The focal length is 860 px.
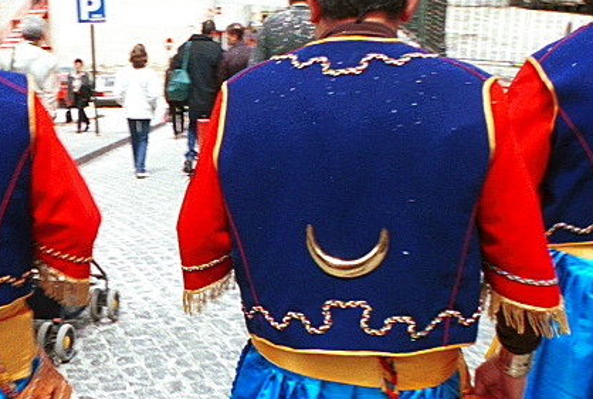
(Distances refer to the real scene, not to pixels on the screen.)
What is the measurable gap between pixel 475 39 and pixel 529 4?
1.60m

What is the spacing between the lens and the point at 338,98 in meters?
1.96

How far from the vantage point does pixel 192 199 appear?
7.05 ft

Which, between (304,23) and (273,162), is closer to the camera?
(273,162)

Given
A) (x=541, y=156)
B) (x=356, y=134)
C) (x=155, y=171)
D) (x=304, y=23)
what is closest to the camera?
(x=356, y=134)

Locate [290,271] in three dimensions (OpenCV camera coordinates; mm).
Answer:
(-17, 172, 2060)

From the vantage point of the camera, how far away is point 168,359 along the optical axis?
15.6 ft

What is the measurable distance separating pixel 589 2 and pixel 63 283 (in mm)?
1885

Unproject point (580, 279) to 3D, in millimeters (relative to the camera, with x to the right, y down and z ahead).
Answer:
(842, 251, 2799)

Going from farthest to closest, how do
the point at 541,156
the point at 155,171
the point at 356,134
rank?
the point at 155,171 > the point at 541,156 > the point at 356,134

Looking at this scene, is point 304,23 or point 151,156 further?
point 151,156

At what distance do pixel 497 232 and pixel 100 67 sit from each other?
30437mm

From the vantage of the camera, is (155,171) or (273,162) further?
(155,171)

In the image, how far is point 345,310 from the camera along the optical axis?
6.73ft

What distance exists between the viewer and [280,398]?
2168 mm

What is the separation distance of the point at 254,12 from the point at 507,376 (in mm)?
32411

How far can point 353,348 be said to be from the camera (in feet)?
6.77

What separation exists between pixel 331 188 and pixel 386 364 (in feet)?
1.55

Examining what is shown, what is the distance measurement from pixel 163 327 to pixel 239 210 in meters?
3.39

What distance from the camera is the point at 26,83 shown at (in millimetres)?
2062

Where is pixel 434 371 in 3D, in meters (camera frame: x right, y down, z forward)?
(0.34, 0.43, 2.19)

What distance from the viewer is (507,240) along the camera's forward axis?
2.10m

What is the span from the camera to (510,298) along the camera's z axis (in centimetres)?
216
